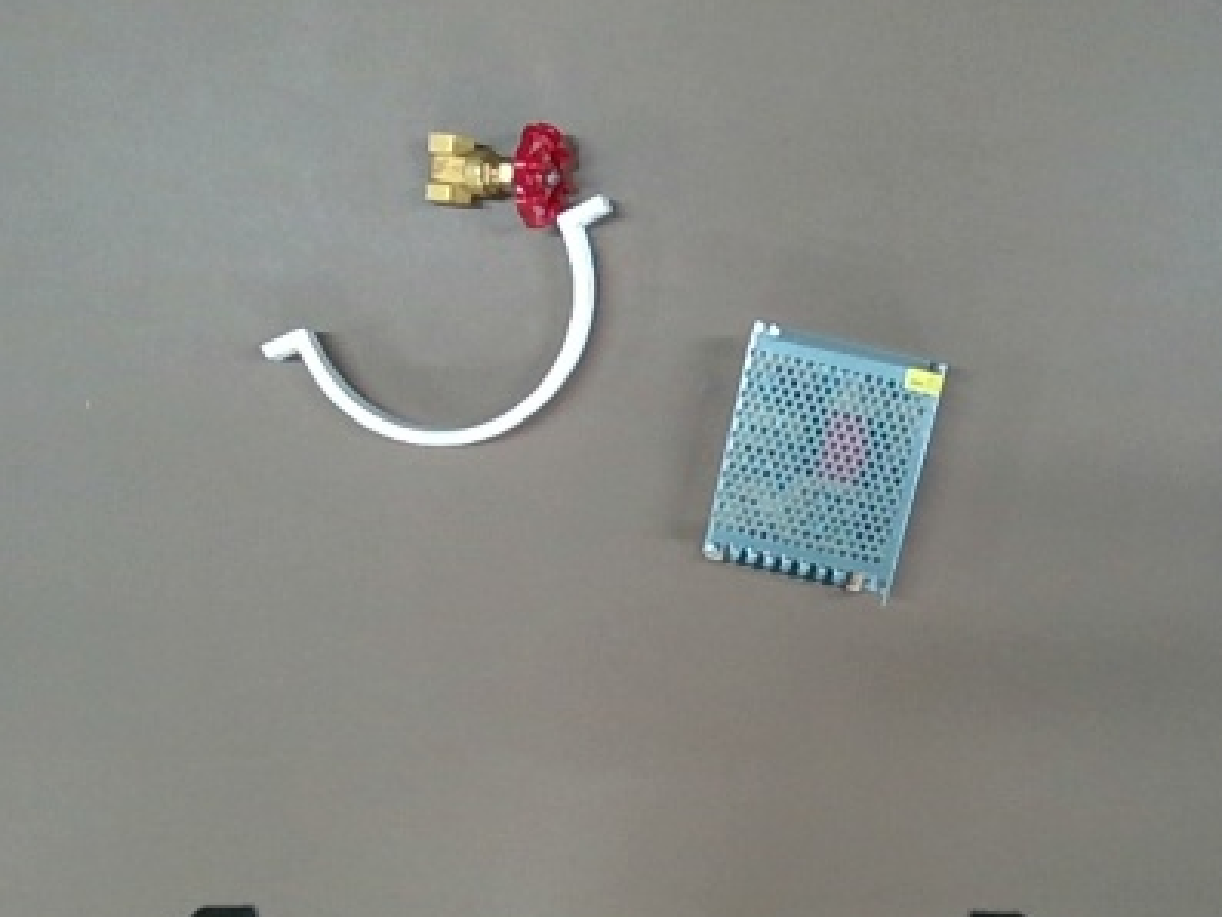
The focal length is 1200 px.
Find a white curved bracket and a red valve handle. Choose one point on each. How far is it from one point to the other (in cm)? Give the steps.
White curved bracket: at (586, 213), depth: about 60.5 cm
Red valve handle: at (543, 161), depth: about 58.8 cm
Gap in the image plane: about 2.9 cm
Depth gap = 60.5 - 58.8 = 1.7 cm
Distance = sqrt(gap in the image plane^2 + depth gap^2) = sqrt(2.9^2 + 1.7^2) = 3.4 cm
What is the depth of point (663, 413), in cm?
64.7
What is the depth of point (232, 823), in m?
0.70
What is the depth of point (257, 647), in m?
0.68
